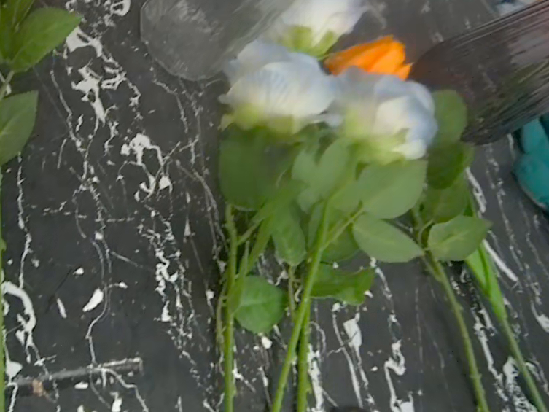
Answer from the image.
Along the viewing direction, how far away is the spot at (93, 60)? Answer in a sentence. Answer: From the viewpoint of this photo, the spot at (93, 60) is 316 mm away.
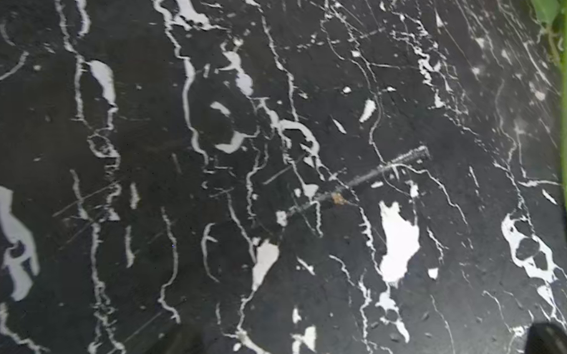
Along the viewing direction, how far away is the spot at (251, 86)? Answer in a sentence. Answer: From the viewpoint of this photo, the spot at (251, 86) is 250 mm away.
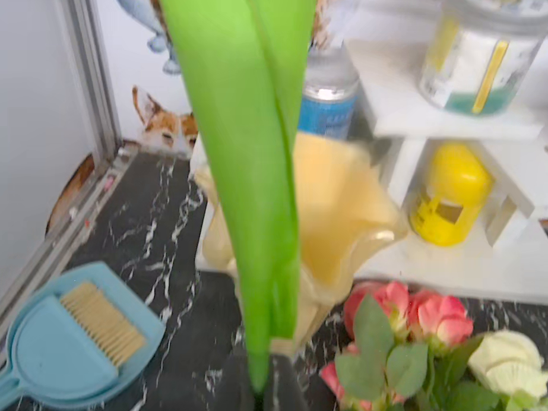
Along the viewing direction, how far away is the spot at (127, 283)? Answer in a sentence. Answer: From the viewpoint of this photo, the spot at (127, 283) is 482 mm away.
